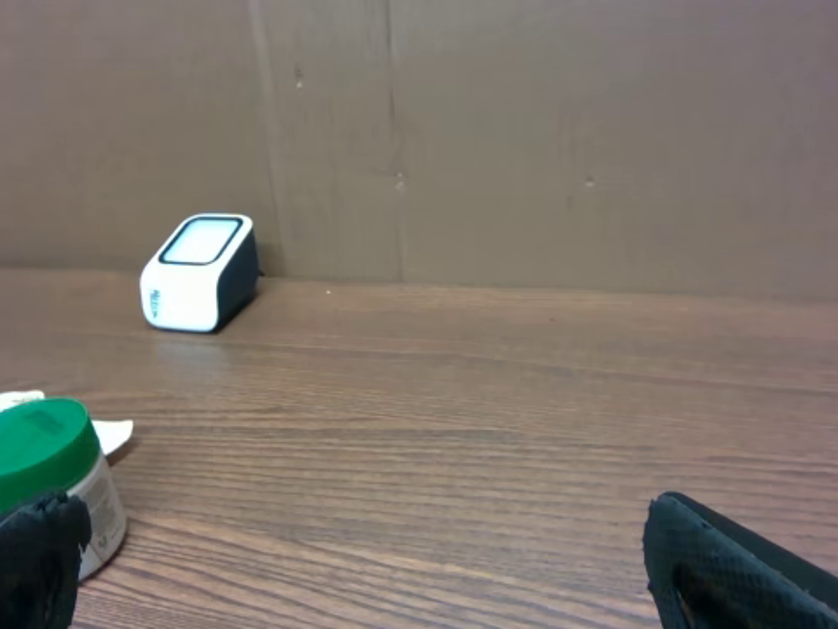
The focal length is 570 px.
estimated width of the white box-shaped barcode scanner	0.12 meters
depth reading for the white box-shaped barcode scanner	0.56 meters
the green-lidded jar @ (25, 455) depth (from camera)	0.28 meters
est. distance the white box-shaped barcode scanner @ (199, 273) to the green-lidded jar @ (25, 455)	0.30 meters
